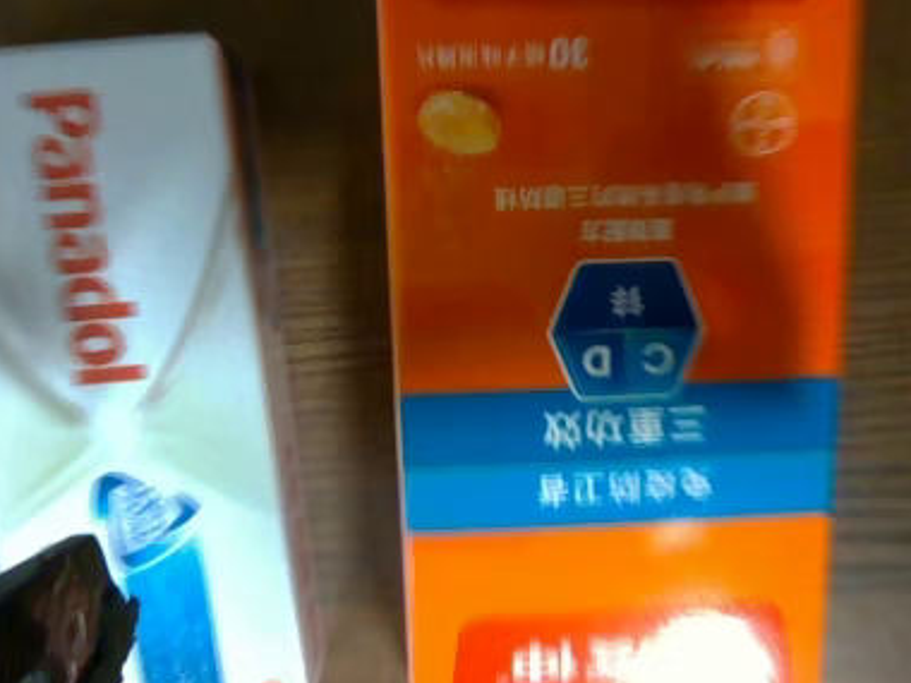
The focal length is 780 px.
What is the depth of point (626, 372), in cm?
11.5
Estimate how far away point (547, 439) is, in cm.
11.7
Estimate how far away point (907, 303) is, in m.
0.155
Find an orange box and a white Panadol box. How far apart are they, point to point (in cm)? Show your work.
Orange box: at (617, 53), depth ≈ 10.8 cm
White Panadol box: at (77, 192), depth ≈ 12.2 cm
Difference across the image ≈ 8.4 cm
Depth difference = 12.2 − 10.8 = 1.4 cm
Distance = √(difference across the image² + depth difference²) = √(8.4² + 1.4²) = 8.5 cm
